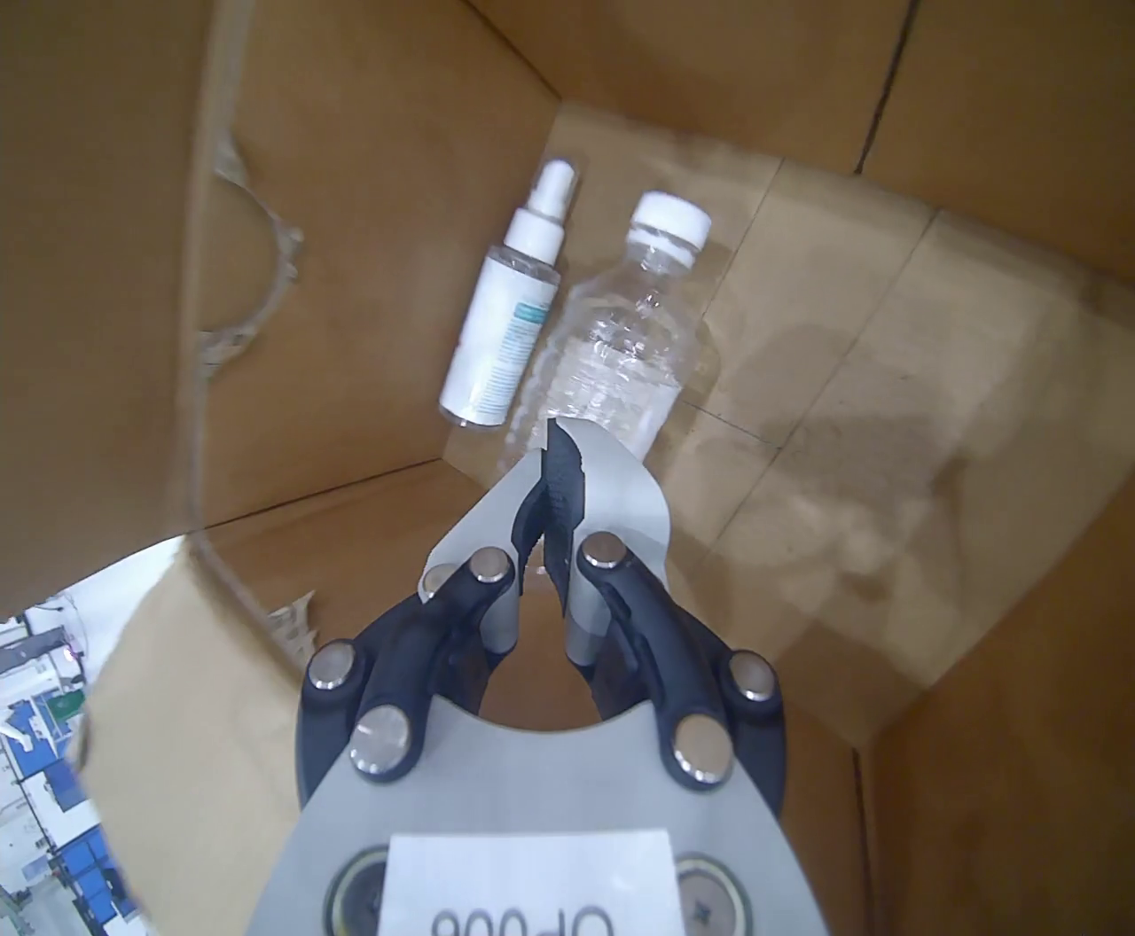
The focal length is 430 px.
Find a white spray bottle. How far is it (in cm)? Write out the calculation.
Position in the image: (509, 310)
Edges: (471, 424), (560, 159)
Span in pixels = sqrt((560 - 471)**2 + (424 - 159)**2) = 280 px
Physical span ~ 13.9 cm
Depth = focal length * physical span / span in pixels = 430 * 13.9 / 280 = 21.3 cm
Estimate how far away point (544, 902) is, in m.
0.043
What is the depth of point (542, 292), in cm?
21.0
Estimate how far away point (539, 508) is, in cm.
10.8
